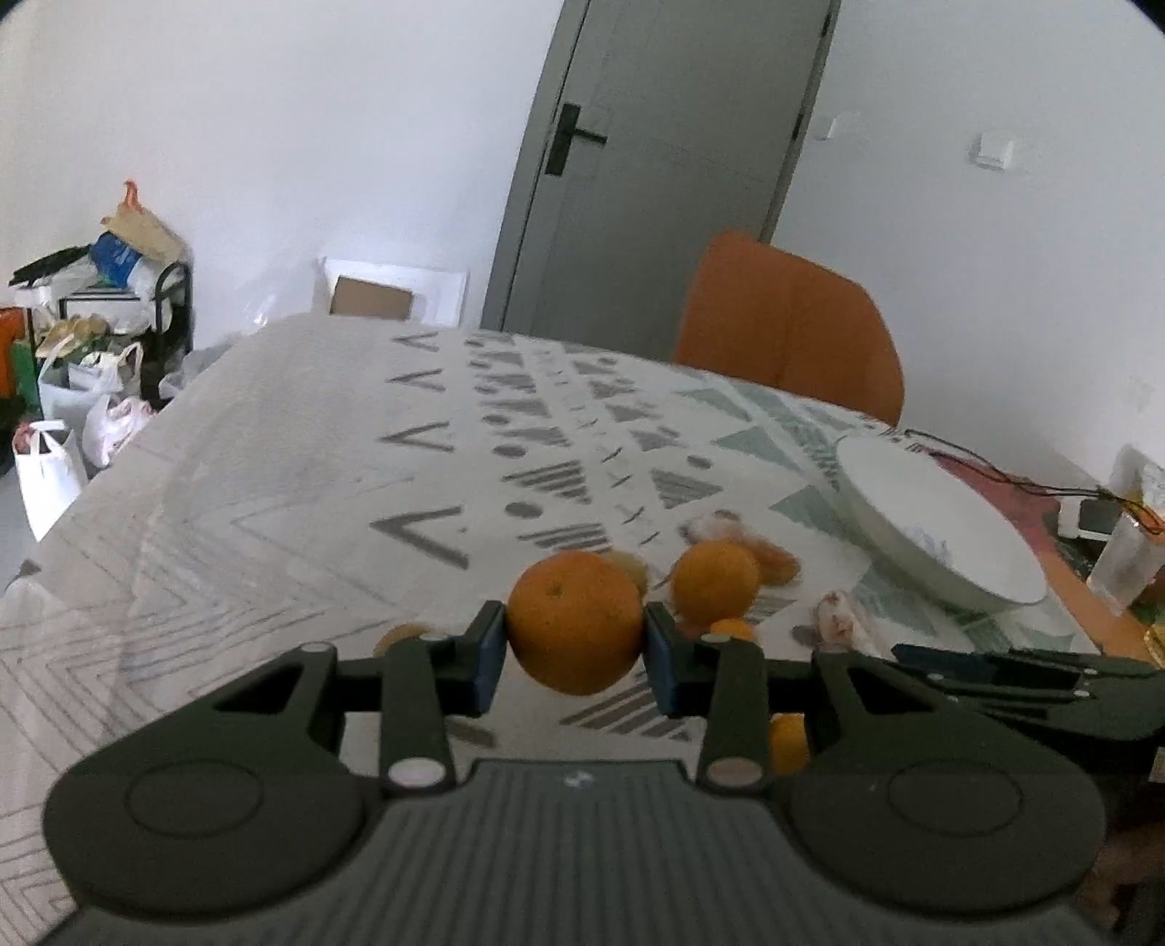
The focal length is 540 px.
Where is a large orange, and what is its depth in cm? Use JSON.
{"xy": [572, 609], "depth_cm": 13.5}
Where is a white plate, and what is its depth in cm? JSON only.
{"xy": [919, 514], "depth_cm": 38.7}
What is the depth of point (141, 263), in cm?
108.5
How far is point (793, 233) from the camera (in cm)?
153.4
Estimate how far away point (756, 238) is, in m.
1.64
